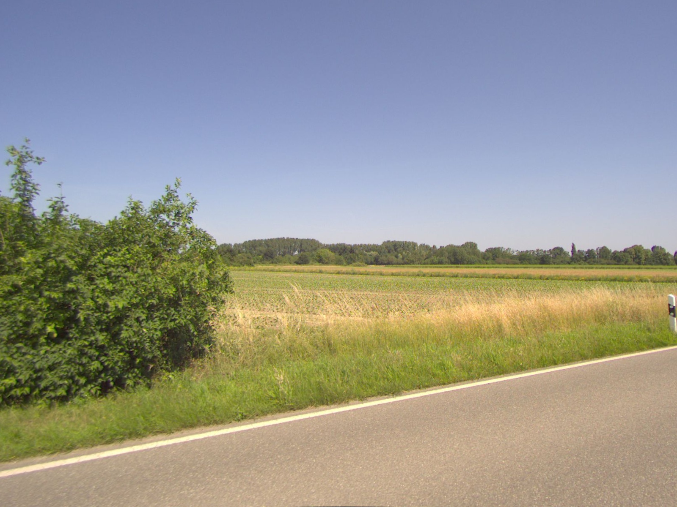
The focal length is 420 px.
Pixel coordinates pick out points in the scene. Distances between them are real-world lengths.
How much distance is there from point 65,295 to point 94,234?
3.12 ft

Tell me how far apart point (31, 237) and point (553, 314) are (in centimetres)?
1006

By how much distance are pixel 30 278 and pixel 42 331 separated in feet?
2.24

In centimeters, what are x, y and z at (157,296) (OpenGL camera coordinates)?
(-234, -54, -543)

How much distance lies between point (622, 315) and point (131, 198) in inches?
476

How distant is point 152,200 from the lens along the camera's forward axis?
6.11 meters

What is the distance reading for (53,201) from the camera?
4.74 meters

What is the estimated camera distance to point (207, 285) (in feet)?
21.2

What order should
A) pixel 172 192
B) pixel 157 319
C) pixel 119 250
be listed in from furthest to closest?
1. pixel 172 192
2. pixel 119 250
3. pixel 157 319

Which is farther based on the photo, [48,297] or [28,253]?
[28,253]

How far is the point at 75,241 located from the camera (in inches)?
187

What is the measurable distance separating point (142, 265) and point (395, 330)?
444 cm

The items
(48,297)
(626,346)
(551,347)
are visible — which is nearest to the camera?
(48,297)

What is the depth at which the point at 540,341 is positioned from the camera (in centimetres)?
706

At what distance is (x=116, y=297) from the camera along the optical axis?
4901 millimetres

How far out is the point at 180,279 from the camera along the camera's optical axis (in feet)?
17.9

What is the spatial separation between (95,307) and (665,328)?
10969 mm

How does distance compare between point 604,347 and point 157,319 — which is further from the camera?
point 604,347

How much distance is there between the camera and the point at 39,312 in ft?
15.0

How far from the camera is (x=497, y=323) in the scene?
8695 millimetres

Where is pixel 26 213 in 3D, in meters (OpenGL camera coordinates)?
(-3.61, 0.44, -4.90)

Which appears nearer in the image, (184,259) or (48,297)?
(48,297)

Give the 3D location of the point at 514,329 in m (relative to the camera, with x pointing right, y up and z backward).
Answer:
(3.88, -1.61, -9.10)
